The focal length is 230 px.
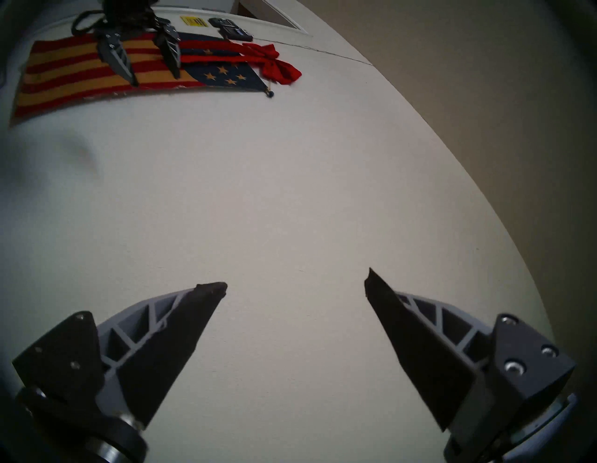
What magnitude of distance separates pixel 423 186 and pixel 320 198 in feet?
2.055

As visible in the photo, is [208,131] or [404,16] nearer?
[208,131]

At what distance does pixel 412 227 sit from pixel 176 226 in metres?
0.720

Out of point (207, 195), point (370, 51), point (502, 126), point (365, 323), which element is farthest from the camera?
point (370, 51)

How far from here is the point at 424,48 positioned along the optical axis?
1.347 meters

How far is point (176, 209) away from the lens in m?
0.408

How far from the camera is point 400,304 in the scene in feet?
0.267

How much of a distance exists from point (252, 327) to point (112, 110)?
0.550 m

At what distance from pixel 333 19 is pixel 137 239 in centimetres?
227.5

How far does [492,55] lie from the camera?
3.537 feet

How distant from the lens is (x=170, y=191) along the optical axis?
0.418 meters

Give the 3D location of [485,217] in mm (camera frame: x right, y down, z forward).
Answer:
(1183, -56, 1259)

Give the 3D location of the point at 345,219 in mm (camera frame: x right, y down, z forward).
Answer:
(137, -20, 614)

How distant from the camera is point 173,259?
1.202ft

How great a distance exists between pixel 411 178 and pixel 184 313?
3.427 feet

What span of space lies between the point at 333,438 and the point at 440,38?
2103 mm

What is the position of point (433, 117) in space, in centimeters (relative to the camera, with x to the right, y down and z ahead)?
(101.0, -79.7, 151.4)

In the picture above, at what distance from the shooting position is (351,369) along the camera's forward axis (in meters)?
0.418

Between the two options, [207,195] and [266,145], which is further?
[266,145]

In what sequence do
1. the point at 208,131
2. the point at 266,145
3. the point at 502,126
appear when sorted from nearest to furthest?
1. the point at 208,131
2. the point at 266,145
3. the point at 502,126

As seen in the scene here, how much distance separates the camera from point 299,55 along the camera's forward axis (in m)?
1.031

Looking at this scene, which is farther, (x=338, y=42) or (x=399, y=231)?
(x=338, y=42)

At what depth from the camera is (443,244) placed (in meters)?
0.820
